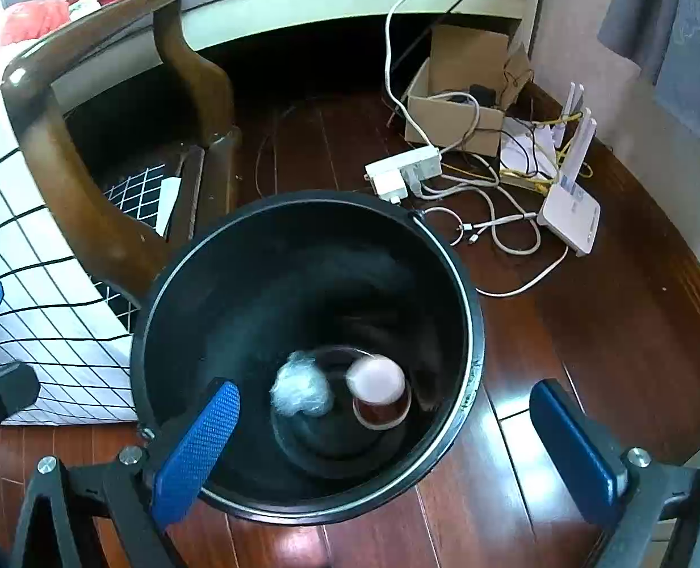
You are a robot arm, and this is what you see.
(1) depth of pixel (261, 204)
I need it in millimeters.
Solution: about 275 mm
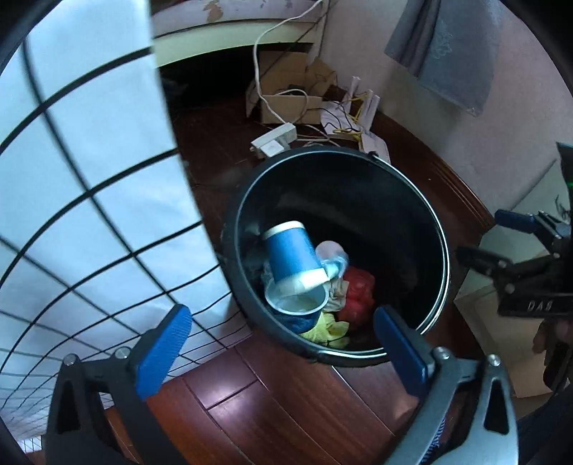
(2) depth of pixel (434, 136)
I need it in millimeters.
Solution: about 528 mm
